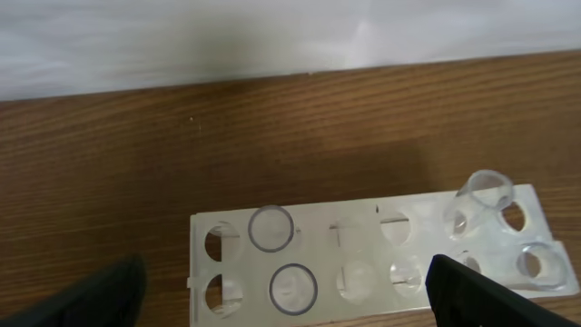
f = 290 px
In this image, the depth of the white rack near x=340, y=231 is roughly 14.7 cm.
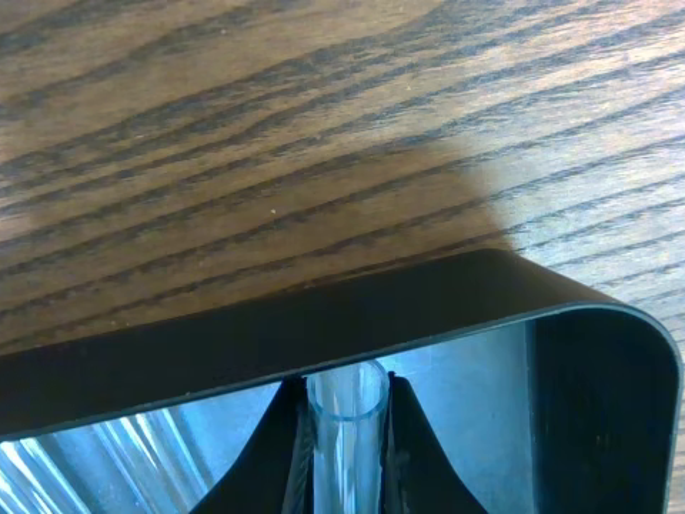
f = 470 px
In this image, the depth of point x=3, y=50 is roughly 9.5 cm.
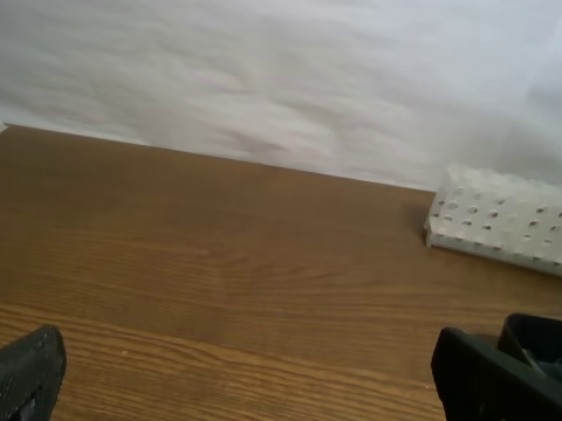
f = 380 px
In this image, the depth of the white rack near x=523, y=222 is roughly 45.3 cm.
